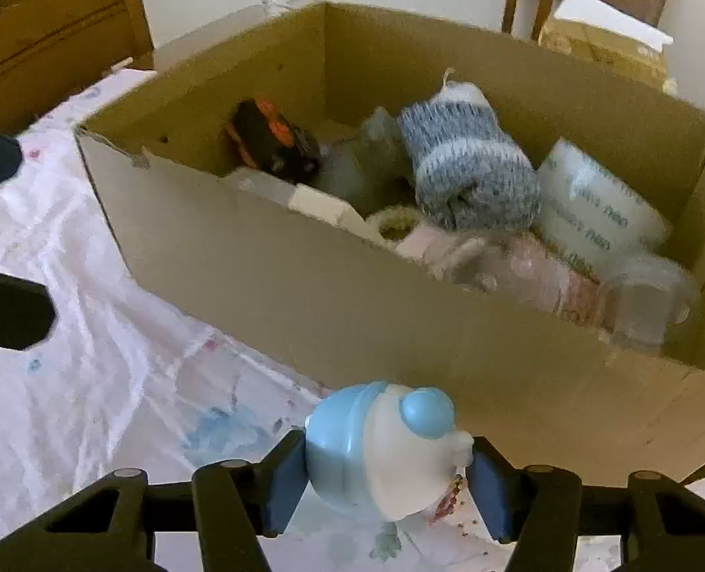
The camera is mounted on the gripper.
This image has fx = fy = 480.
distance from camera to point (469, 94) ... 27.7cm
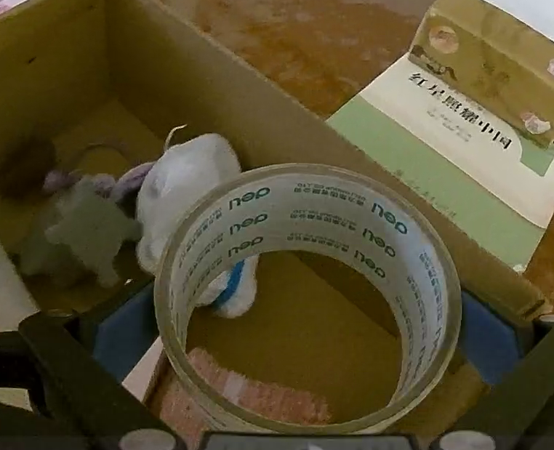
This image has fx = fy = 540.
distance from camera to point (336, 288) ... 31.1cm
